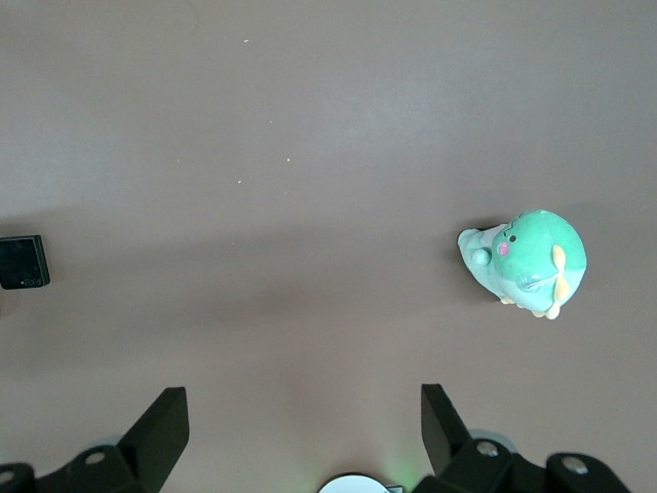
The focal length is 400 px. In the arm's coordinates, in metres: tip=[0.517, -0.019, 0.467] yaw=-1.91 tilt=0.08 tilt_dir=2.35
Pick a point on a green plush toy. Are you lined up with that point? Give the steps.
Green plush toy: pixel (528, 261)
Going straight down, the gripper lands at: (331, 230)
Error right in the picture ≈ 0.231 m
Error up in the picture ≈ -0.016 m
Picture right, in the arm's axes = (cos(yaw), sin(yaw)) = (cos(-1.91), sin(-1.91)) = (-0.333, -0.943)
Picture up, in the arm's axes = (-sin(yaw), cos(yaw)) = (0.943, -0.333)
Move = error right · picture right + error up · picture up = 0.231 · (-0.333, -0.943) + (-0.016) · (0.943, -0.333) = (-0.092, -0.213) m
Goal = tip + move = (0.517, -0.019) + (-0.092, -0.213) = (0.425, -0.232) m
Distance to move = √((-0.092)² + (-0.213)²) = 0.232 m
Lined up (within 0.02 m)? 0.232 ≥ 0.02, so no
